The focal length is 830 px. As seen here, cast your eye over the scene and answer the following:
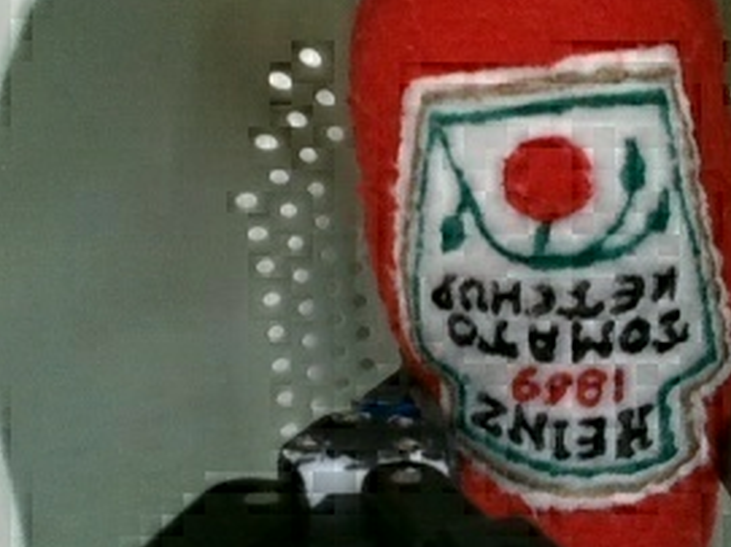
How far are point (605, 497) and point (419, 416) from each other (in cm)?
3.4

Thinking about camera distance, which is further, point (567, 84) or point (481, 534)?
point (567, 84)

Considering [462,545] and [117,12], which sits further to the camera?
[117,12]

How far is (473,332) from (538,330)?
0.034 ft

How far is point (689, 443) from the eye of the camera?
136 mm

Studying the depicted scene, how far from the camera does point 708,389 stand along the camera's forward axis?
0.443ft

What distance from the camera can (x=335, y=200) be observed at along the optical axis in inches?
7.10

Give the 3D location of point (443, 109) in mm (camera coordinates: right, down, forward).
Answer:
(12, -25, 127)

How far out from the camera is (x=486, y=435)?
0.14 m

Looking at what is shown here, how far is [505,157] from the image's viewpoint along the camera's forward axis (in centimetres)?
12.7

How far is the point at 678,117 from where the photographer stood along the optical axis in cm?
12.4

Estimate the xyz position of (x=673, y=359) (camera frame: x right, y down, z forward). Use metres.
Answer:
(0.050, 0.014, 0.133)

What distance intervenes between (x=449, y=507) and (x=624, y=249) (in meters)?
0.05

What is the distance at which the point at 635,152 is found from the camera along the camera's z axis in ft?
0.41

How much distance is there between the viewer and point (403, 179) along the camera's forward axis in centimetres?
13.2

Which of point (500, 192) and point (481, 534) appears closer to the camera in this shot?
point (481, 534)

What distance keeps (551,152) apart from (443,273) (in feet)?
0.08

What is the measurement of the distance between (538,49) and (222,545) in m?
0.08

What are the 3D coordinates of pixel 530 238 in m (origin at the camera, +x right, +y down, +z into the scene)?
(0.026, -0.005, 0.129)

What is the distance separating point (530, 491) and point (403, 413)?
0.03 meters

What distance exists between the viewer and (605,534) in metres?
0.14
